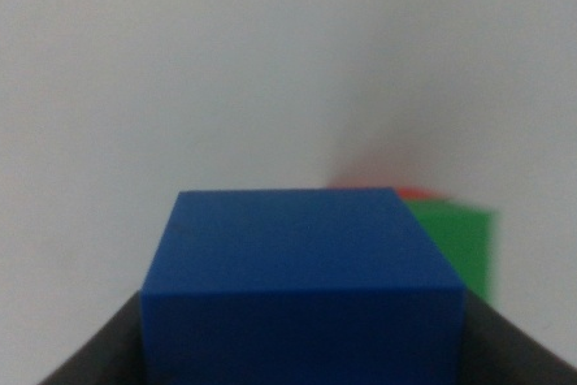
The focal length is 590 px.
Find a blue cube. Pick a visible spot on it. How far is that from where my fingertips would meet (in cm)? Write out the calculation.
Where the fingertips would meet: at (303, 333), depth ≈ 11.9 cm
Blue cube: at (303, 290), depth ≈ 10.0 cm
Ahead = object depth − fingertip depth = 10.0 − 11.9 = -1.9 cm
Right of the fingertips ≈ -0.1 cm
Down from the fingertips ≈ -1.2 cm
Total distance = √(ahead² + right² + down²) = √((-1.9)² + (-0.1)² + (-1.2)²) = 2.2 cm
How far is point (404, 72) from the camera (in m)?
0.307
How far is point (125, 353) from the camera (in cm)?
9.2
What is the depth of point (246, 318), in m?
0.099
